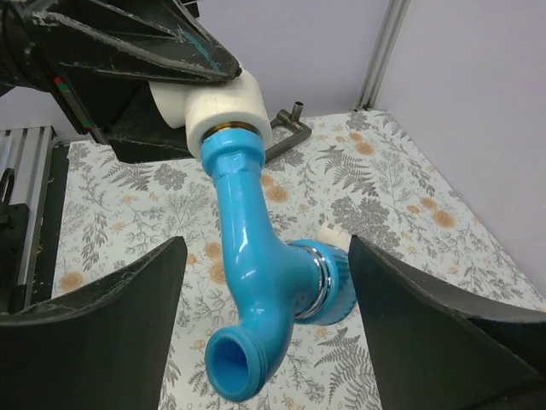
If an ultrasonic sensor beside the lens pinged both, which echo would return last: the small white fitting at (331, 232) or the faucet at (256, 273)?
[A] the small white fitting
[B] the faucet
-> [A] the small white fitting
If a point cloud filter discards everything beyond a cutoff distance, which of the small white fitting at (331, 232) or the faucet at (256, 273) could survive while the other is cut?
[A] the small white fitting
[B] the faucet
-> [B] the faucet
